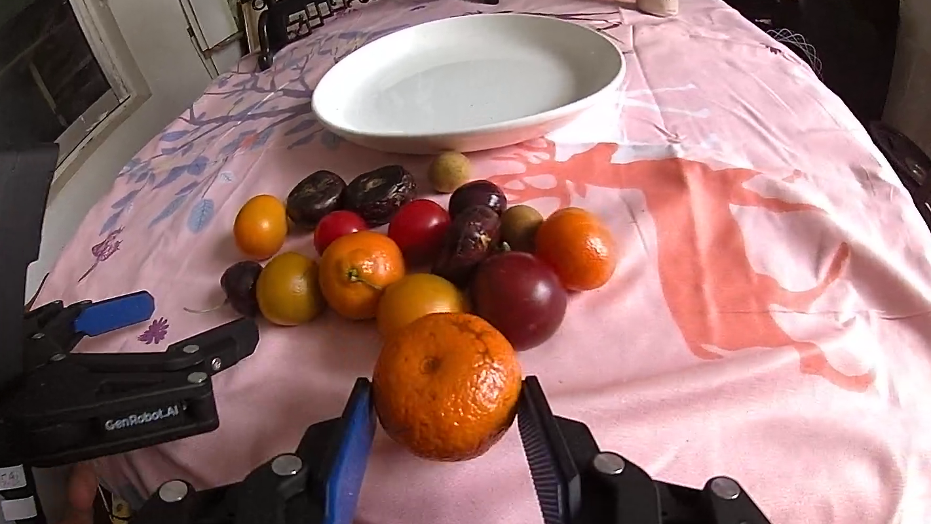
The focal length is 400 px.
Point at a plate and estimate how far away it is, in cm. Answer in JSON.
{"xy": [472, 80], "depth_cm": 31.8}
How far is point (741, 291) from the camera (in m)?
0.16
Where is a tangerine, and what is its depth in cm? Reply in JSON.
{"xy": [446, 383], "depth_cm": 10.3}
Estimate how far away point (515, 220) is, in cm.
18.6
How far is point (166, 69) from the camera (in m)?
1.03
